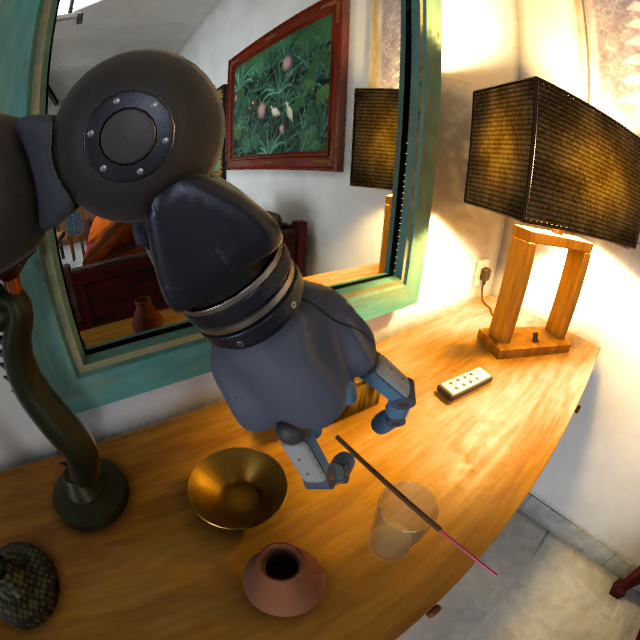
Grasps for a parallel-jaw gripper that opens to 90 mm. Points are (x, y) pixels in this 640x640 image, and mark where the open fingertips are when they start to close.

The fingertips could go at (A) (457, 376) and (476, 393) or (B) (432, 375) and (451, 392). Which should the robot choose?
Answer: A

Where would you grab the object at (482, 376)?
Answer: [[453, 375], [478, 395]]

